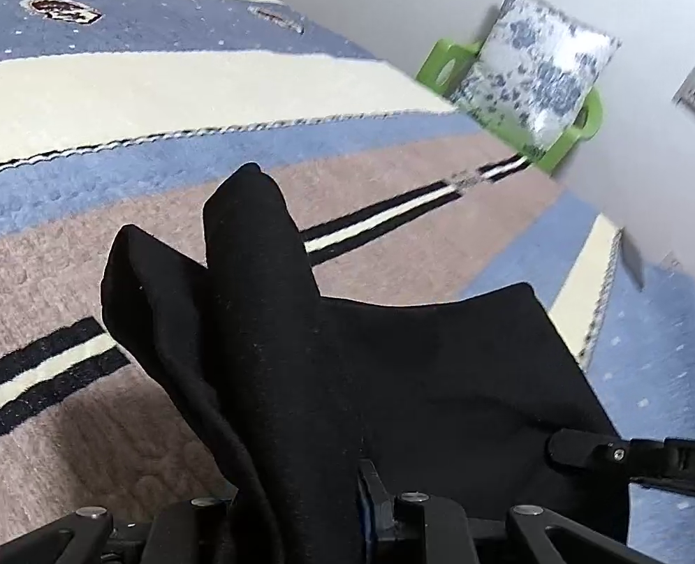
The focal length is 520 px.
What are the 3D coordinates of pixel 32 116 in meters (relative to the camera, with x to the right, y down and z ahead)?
(-0.275, -0.158, 0.391)

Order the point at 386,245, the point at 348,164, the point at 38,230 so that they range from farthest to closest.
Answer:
the point at 348,164 → the point at 386,245 → the point at 38,230

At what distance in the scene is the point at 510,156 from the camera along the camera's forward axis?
1.063 meters

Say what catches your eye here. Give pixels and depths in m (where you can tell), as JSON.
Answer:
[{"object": "black pants", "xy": [315, 331]}, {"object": "floral cushion", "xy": [538, 68], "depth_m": 1.485}, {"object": "green chair", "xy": [581, 128]}]

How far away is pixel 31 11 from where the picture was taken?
0.603 metres

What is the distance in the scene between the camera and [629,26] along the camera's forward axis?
1457 mm

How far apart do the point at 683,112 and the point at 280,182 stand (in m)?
1.635

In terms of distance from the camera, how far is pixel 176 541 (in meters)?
0.076

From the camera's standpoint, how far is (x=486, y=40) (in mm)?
1581

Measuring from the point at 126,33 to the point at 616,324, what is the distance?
80.2 cm

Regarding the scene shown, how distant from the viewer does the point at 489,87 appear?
5.076 ft

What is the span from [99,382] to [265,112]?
0.466 meters

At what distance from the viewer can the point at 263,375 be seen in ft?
0.411

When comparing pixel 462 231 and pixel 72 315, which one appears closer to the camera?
pixel 72 315

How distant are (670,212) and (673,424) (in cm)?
134.8

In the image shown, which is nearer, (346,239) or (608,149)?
(346,239)

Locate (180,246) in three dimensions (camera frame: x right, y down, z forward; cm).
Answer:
(-11.4, -2.6, 35.0)

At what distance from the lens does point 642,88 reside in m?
1.506
